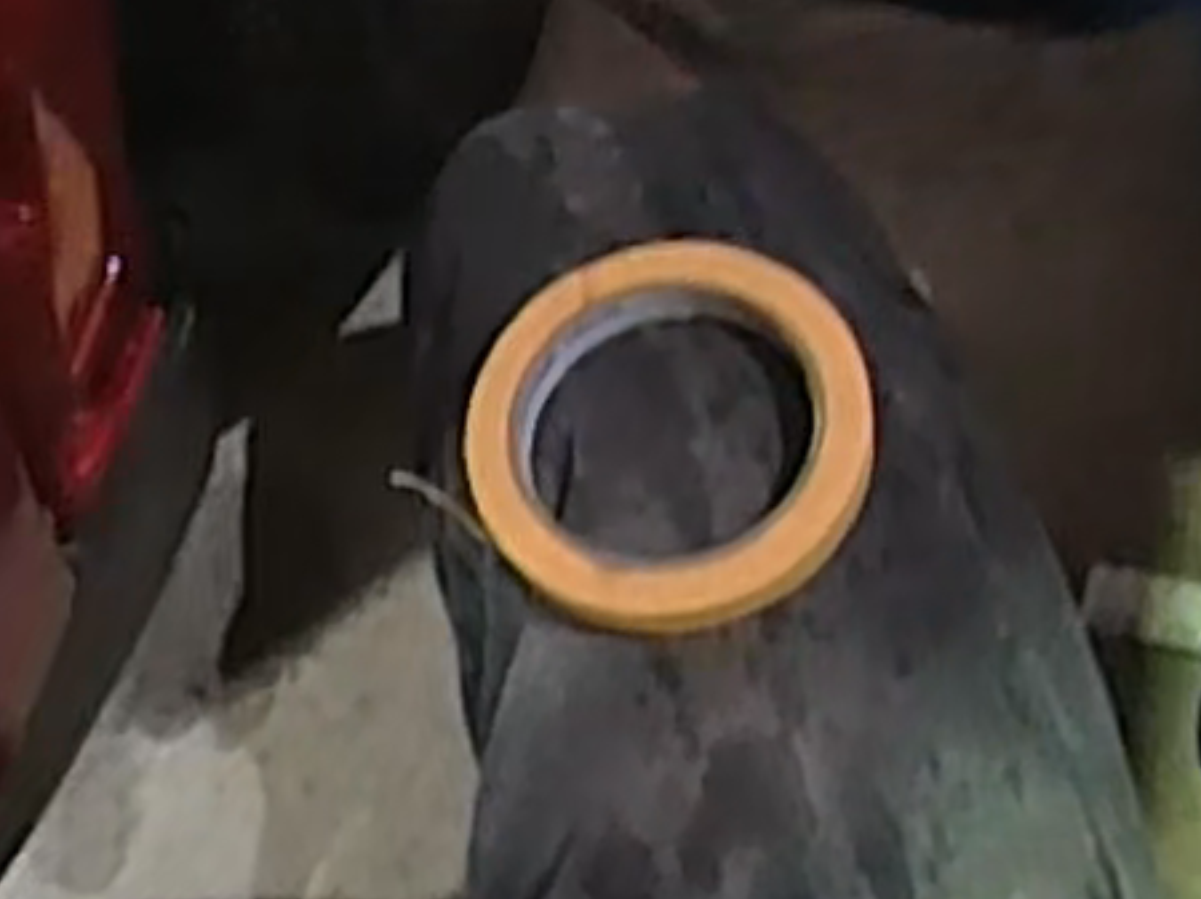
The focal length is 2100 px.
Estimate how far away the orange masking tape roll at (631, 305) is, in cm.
55.0
